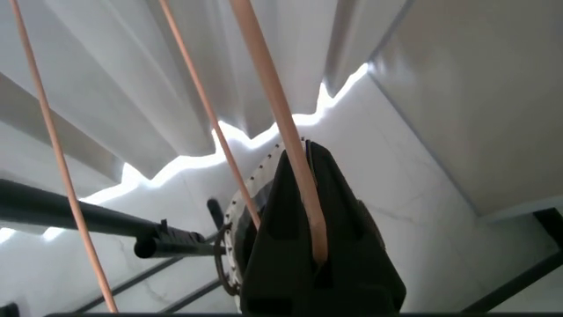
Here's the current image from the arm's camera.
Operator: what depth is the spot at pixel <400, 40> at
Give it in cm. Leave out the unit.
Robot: 111.1
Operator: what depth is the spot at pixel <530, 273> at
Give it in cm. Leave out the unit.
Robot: 103.0
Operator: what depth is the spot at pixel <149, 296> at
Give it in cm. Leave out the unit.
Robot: 96.5
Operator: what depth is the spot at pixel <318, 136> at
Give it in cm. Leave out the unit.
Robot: 119.3
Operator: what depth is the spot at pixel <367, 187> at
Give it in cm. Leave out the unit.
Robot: 115.3
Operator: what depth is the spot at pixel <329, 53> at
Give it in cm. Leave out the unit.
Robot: 99.0
